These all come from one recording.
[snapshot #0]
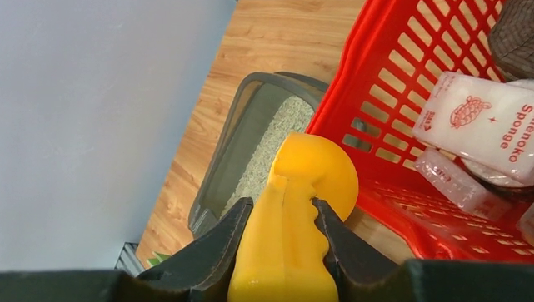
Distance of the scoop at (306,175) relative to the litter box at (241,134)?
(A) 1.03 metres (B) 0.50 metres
B

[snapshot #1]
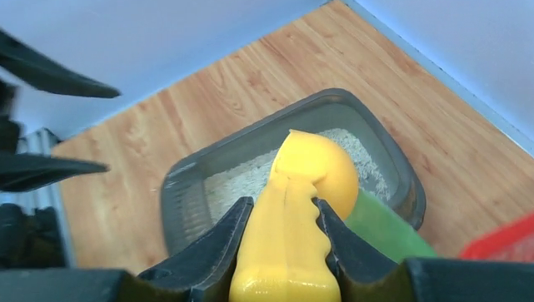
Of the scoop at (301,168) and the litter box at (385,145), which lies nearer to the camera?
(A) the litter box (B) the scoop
B

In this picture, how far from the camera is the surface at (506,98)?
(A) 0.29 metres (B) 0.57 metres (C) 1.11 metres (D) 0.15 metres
B

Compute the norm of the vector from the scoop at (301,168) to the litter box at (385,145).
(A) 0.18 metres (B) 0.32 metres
B

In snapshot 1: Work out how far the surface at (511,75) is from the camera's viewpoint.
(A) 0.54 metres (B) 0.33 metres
A

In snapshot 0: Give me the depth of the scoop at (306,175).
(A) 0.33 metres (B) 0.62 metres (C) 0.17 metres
C

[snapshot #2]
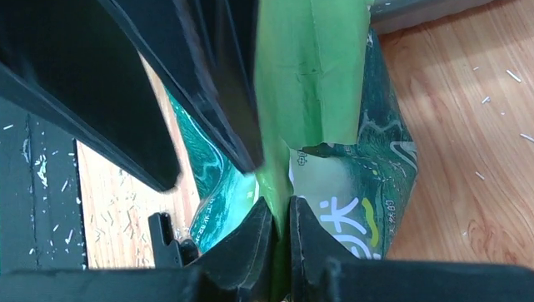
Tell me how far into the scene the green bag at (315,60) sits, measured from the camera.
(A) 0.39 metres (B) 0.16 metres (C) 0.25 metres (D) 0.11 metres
B

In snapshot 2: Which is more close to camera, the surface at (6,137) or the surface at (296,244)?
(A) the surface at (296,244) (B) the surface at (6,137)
A

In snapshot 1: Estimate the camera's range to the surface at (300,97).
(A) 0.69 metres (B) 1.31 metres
A

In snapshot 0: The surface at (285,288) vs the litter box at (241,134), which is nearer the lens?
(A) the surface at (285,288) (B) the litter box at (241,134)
A

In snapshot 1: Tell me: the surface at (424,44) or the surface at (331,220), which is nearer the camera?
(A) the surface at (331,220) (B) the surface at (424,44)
A

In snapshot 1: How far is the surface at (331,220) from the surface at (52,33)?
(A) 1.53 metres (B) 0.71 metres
B

